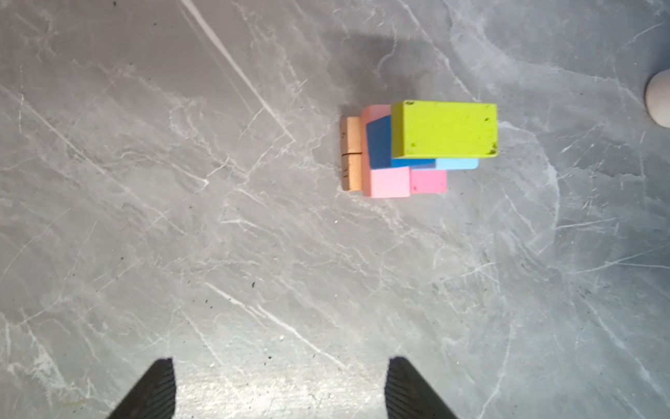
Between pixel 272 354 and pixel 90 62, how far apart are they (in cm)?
22.8

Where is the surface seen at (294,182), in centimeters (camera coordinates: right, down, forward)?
(-3.2, -1.9, 25.6)

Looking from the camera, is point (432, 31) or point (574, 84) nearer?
point (432, 31)

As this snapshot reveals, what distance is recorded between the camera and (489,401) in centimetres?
32.5

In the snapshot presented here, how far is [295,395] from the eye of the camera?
0.267 m

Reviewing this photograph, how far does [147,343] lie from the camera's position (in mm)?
228

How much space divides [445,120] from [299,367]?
0.624 feet

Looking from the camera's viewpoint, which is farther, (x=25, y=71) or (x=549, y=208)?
(x=549, y=208)

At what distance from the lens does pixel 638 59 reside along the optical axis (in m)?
0.360

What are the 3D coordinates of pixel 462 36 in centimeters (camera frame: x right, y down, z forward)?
(10.2, -13.4, 29.7)

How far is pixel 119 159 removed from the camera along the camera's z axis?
0.701ft

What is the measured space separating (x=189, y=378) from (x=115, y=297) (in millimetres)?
74

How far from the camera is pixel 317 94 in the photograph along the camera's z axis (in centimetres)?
25.8

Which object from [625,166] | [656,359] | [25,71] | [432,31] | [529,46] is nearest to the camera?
[25,71]

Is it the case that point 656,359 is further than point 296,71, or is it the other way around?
point 656,359

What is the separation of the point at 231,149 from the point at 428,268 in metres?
0.179

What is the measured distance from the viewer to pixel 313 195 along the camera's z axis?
26.1 centimetres

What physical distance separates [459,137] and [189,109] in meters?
0.174

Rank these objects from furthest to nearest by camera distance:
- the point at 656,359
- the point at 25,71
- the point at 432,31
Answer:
the point at 656,359 > the point at 432,31 > the point at 25,71

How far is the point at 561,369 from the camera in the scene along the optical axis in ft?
1.141

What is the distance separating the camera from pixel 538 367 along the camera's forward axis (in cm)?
34.0

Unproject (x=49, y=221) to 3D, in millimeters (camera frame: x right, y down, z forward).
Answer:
(-186, 8, 202)

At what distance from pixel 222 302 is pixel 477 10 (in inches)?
11.76
